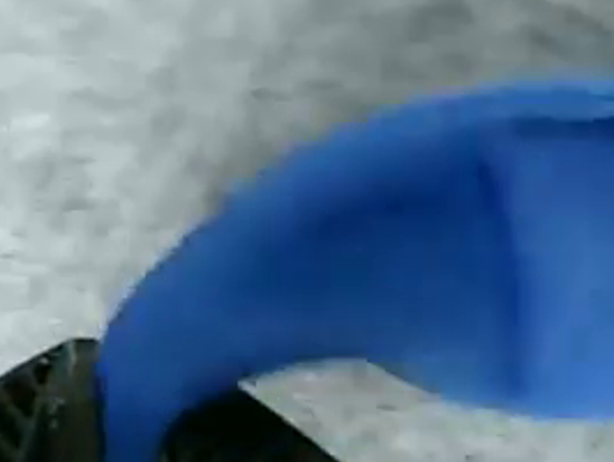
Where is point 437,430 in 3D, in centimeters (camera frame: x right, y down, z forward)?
(2.1, 3.2, 17.7)

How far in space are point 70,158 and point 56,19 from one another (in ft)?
0.067

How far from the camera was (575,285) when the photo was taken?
0.501 ft

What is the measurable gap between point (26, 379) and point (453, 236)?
0.062 meters

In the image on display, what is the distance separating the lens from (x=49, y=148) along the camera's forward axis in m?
0.143

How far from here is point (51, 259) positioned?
15.2 cm

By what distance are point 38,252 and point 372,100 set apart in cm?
5.3

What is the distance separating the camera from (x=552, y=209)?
14.8 cm

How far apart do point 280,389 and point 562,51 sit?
0.216 ft

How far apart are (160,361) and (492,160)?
53mm

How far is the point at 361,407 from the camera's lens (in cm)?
17.2

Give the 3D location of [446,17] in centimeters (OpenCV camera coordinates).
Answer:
(1.8, -2.8, 14.2)

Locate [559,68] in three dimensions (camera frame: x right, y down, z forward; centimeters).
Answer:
(3.3, -2.2, 14.7)

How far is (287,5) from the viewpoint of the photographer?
0.138 metres

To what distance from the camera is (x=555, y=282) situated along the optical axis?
0.501ft

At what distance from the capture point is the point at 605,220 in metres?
0.149

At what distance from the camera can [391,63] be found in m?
0.144
